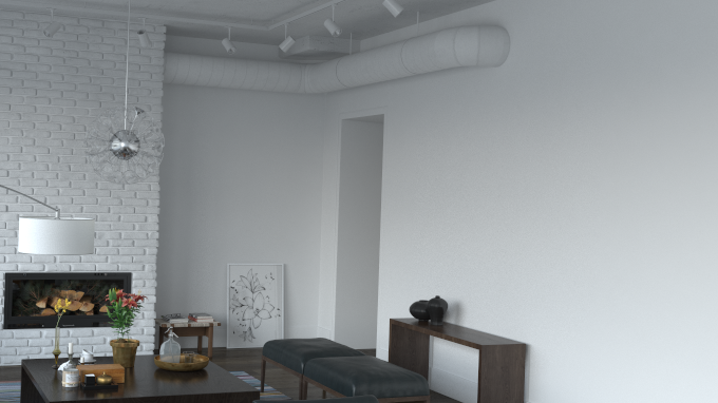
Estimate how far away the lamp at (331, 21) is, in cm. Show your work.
Edges: (331, 5), (340, 34)
Actual span ≈ 23.4 cm
Span in pixels = sqrt((340 - 331)^2 + (34 - 5)^2) = 30 px
Focal length ≈ 940 px
Distance from the camera = focal length * actual span / span in pixels = 940 * 23.4 / 30 = 733.2 cm
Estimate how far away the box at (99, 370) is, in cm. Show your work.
Edges: (77, 366), (125, 375)
Actual span ≈ 31.3 cm
Span in pixels = sqrt((125 - 77)^2 + (375 - 366)^2) = 49 px
Distance from the camera = focal length * actual span / span in pixels = 940 * 31.3 / 49 = 600.4 cm
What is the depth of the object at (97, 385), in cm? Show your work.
Edges: (81, 385), (119, 385)
Actual span ≈ 23.9 cm
Span in pixels = 119 - 81 = 38 px
Distance from the camera = focal length * actual span / span in pixels = 940 * 23.9 / 38 = 591.2 cm
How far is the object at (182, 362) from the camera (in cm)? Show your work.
Edges: (154, 363), (209, 360)
Actual span ≈ 38.5 cm
Span in pixels = sqrt((209 - 154)^2 + (363 - 360)^2) = 55 px
Distance from the camera = focal length * actual span / span in pixels = 940 * 38.5 / 55 = 658.0 cm
